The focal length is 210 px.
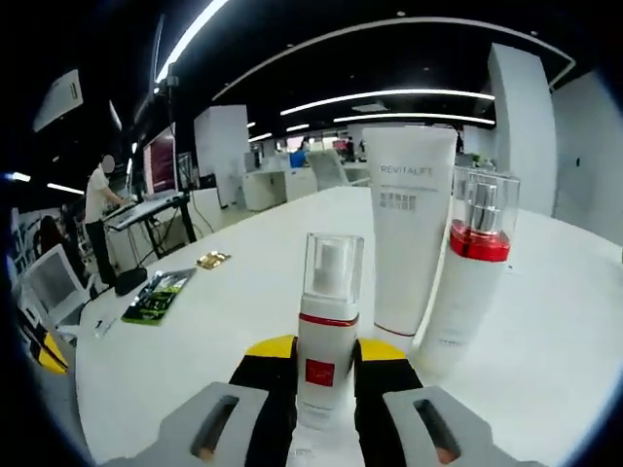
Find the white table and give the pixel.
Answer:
[225,320]

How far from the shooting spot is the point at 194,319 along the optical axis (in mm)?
223

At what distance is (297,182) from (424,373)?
272.5 cm

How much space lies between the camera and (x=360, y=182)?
6.051ft

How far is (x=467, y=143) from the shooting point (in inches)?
142.26

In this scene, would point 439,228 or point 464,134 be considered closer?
point 439,228

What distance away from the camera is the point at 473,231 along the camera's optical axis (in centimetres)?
9.3

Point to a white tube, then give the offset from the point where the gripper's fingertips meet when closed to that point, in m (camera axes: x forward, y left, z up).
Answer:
(407,234), offset (-0.007, -0.040, 0.061)

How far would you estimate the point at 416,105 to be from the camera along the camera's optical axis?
12.875 feet

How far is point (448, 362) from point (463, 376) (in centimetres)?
3.4

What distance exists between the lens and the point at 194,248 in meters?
0.448

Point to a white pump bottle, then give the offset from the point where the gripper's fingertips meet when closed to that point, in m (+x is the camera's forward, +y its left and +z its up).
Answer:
(327, 320), offset (-0.039, 0.010, 0.021)

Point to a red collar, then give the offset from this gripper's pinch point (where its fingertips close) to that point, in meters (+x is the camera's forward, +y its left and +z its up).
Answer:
(479, 244), offset (-0.041, -0.070, 0.055)

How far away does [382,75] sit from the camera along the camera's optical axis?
9.411 ft

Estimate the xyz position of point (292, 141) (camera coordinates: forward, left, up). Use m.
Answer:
(4.952, 0.847, 2.738)

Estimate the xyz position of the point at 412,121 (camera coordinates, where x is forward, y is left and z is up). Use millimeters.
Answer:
(4175, -2213, 3110)

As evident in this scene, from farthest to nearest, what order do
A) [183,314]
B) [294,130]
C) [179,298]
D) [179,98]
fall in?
[294,130]
[179,98]
[179,298]
[183,314]

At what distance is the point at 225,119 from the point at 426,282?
4.936 m

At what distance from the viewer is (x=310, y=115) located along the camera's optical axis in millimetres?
4745

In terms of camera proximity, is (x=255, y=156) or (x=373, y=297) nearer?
(x=373, y=297)

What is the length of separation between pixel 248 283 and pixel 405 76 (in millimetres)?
4481
